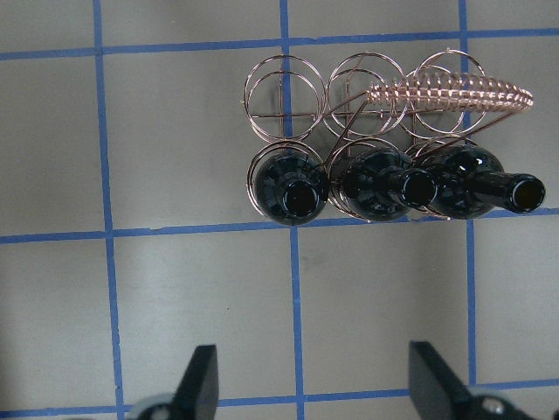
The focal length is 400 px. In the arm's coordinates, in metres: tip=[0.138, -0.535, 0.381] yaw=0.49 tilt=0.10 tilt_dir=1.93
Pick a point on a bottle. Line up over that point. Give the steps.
Bottle: pixel (472, 181)
Where the gripper would land: (288, 254)
Offset right in the picture ≈ 0.160 m
Offset up in the picture ≈ 0.083 m
Picture right, in the arm's axes = (cos(yaw), sin(yaw)) = (cos(0.49), sin(0.49)) = (0.882, 0.471)
Picture up, in the arm's axes = (-sin(yaw), cos(yaw)) = (-0.471, 0.882)
Move = offset right × picture right + offset up × picture up = 0.160 × (0.882, 0.471) + 0.083 × (-0.471, 0.882) = (0.102, 0.149) m
Goal = tip + move = (0.138, -0.535) + (0.102, 0.149) = (0.240, -0.386) m
Length of the move = √(0.102² + 0.149²) = 0.181 m
Lined up before moving (within 0.02 m)? 0.181 ≥ 0.02, so no
